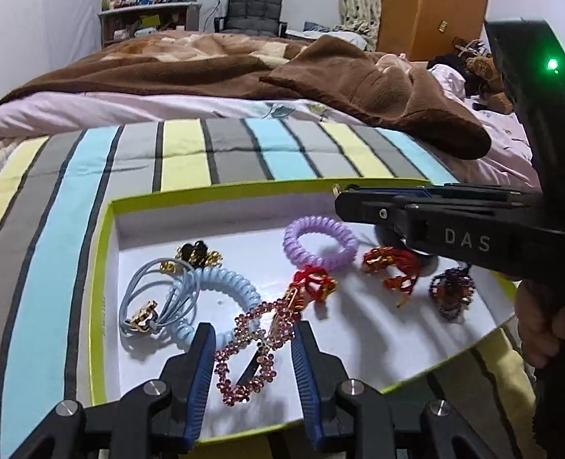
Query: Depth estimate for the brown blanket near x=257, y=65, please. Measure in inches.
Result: It's about 27.1 inches away.
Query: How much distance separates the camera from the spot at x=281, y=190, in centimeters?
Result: The camera is 21.9 centimeters from the spot at x=281, y=190.
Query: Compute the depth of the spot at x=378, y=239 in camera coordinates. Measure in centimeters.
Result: 23.4 centimeters.
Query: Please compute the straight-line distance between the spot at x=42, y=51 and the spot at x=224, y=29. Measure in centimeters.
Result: It's about 141.1 centimeters.
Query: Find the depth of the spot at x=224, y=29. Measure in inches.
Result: 78.4 inches from the camera.
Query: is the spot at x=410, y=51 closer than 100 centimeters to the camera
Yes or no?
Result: No
